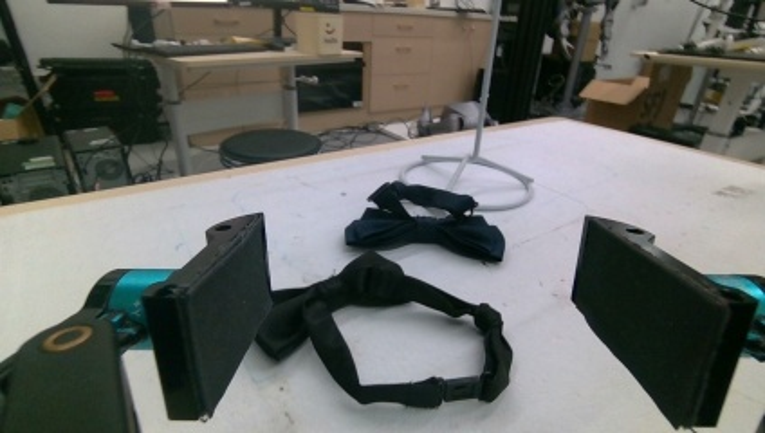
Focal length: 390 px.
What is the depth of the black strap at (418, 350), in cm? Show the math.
Real size ≈ 12.4 cm
Endpoints: (288, 290), (502, 390)
Size in pixels = √((502 − 288)² + (390 − 290)²) = 236 px
Depth = focal length × real size / size in pixels = 390 × 12.4 / 236 = 20.5 cm
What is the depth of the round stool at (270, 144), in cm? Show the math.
Real size ≈ 30.6 cm
Endpoints: (219, 152), (319, 138)
Size in pixels = √((319 − 219)² + (152 − 138)²) = 101 px
Depth = focal length × real size / size in pixels = 390 × 30.6 / 101 = 118.2 cm
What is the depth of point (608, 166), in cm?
48.4
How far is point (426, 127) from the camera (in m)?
2.678
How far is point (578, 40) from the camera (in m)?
3.201
